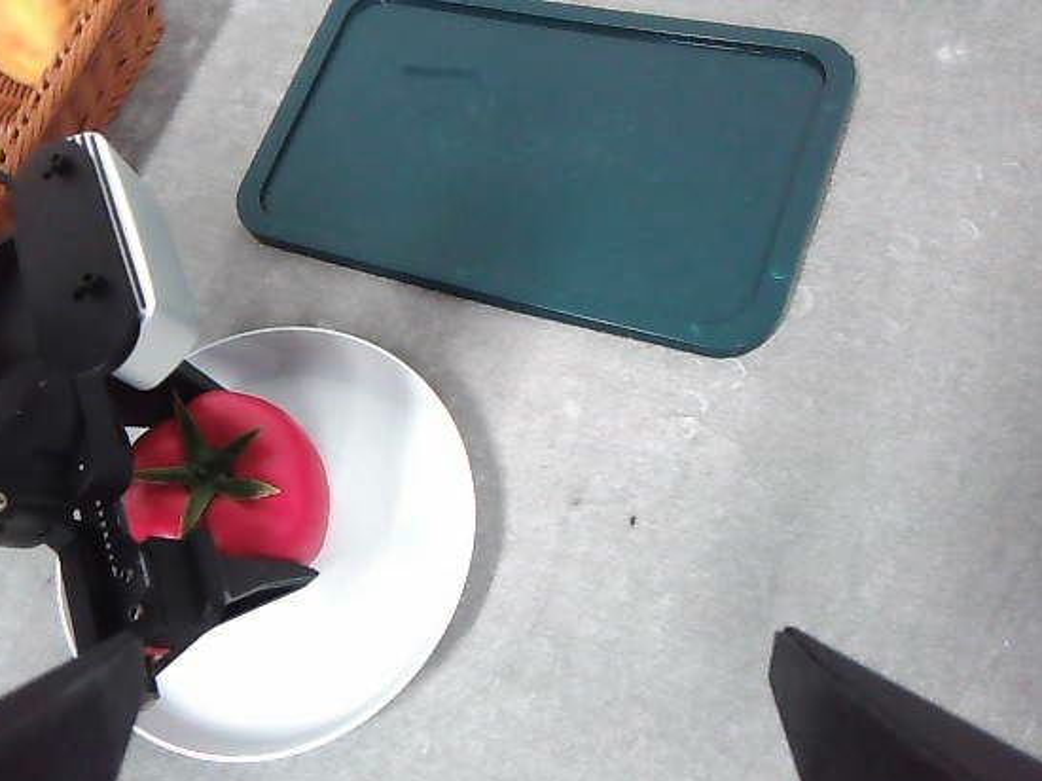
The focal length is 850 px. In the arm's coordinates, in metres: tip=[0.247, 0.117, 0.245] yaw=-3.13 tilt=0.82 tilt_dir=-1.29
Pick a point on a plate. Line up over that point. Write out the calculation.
Plate: at (387, 571)
Spot straight below the gripper: (611, 761)
Offset right in the picture ≈ -0.087 m
Offset up in the picture ≈ 0.074 m
Picture right, in the arm's axes = (cos(yaw), sin(yaw)) = (cos(-3.13), sin(-3.13)) = (-1.000, -0.012)
Picture up, in the arm's axes = (-sin(yaw), cos(yaw)) = (0.012, -1.000)
Move = offset right × picture right + offset up × picture up = -0.087 × (-1.000, -0.012) + 0.074 × (0.012, -1.000) = (0.088, -0.073) m
New position = tip + move = (0.247, 0.117) + (0.088, -0.073) = (0.335, 0.044) m
Distance to move = √(0.088² + (-0.073)²) = 0.114 m
Lined up to begin with (within 0.02 m)? 0.114 ≥ 0.02, so no
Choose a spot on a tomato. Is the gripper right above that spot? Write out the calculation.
Tomato: at (228, 476)
Spot straight below the gripper: (611, 761)
Offset right in the picture ≈ -0.113 m
Offset up in the picture ≈ 0.084 m
Picture right, in the arm's axes = (cos(yaw), sin(yaw)) = (cos(-3.13), sin(-3.13)) = (-1.000, -0.012)
Picture up, in the arm's axes = (-sin(yaw), cos(yaw)) = (0.012, -1.000)
Move = offset right × picture right + offset up × picture up = -0.113 × (-1.000, -0.012) + 0.084 × (0.012, -1.000) = (0.114, -0.083) m
New position = tip + move = (0.247, 0.117) + (0.114, -0.083) = (0.361, 0.034) m
Distance to move = √(0.114² + (-0.083)²) = 0.141 m
Lined up (within 0.02 m)? 0.141 ≥ 0.02, so no
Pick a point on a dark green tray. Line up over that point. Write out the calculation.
Dark green tray: at (556, 160)
Spot straight below the gripper: (611, 761)
Offset right in the picture ≈ -0.008 m
Offset up in the picture ≈ 0.271 m
Picture right, in the arm's axes = (cos(yaw), sin(yaw)) = (cos(-3.13), sin(-3.13)) = (-1.000, -0.012)
Picture up, in the arm's axes = (-sin(yaw), cos(yaw)) = (0.012, -1.000)
Move = offset right × picture right + offset up × picture up = -0.008 × (-1.000, -0.012) + 0.271 × (0.012, -1.000) = (0.011, -0.271) m
New position = tip + move = (0.247, 0.117) + (0.011, -0.271) = (0.258, -0.154) m
Distance to move = √(0.011² + (-0.271)²) = 0.271 m
Lined up to begin with (within 0.02 m)? 0.271 ≥ 0.02, so no
